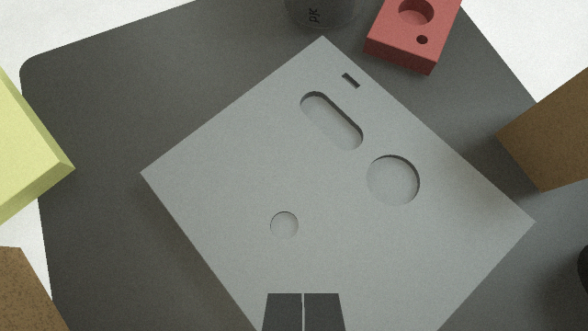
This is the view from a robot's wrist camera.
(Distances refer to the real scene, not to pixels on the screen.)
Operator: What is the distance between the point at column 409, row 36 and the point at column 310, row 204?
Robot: 14.4 centimetres
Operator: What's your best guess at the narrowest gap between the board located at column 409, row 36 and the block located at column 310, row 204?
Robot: 2.8 centimetres
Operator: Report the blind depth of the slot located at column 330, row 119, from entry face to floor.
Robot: 0.6 centimetres
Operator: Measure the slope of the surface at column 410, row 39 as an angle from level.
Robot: 0 deg
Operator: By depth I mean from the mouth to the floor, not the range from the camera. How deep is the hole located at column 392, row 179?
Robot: 0.4 centimetres
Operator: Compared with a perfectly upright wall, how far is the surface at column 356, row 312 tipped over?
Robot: 90 deg
